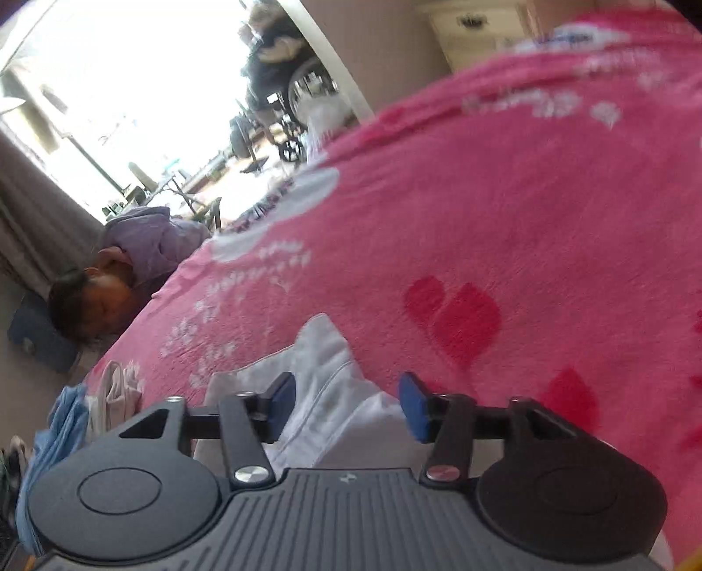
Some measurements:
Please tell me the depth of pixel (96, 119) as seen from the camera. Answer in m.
about 1.776 m
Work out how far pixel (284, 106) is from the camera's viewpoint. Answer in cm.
about 147.8 cm
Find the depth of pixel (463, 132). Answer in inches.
about 11.5 in
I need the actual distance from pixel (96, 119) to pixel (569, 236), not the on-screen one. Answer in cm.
about 311.5 cm
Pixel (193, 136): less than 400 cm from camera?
yes
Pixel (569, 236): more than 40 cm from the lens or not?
no
